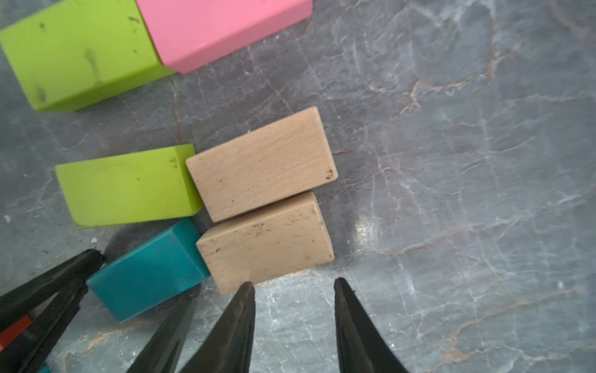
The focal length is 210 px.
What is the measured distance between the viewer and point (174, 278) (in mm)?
107

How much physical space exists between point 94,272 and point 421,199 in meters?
0.179

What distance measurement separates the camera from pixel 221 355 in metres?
0.060

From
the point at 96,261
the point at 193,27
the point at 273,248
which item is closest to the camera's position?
the point at 193,27

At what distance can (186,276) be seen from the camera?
10.6cm

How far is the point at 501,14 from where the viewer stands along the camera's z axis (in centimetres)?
8.1

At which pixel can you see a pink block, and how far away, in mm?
(219, 29), 77 mm

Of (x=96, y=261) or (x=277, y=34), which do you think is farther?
(x=96, y=261)

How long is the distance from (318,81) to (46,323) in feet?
0.536

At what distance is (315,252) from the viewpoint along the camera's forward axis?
96mm

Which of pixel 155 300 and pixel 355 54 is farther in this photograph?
pixel 155 300

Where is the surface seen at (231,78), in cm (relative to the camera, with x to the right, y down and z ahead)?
(-2.8, -4.3, 9.4)

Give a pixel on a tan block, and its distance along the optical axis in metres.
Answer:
(264, 248), 0.098 metres

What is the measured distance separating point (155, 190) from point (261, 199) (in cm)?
4.8

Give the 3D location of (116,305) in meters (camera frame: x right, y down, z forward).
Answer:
(-0.095, 0.062, 0.112)

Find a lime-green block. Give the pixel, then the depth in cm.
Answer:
[128,186], 9.5 cm

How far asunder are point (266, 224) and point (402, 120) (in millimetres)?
75

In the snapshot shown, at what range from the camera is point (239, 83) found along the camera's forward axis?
0.094 metres

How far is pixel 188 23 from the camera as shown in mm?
77

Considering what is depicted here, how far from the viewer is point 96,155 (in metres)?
0.108
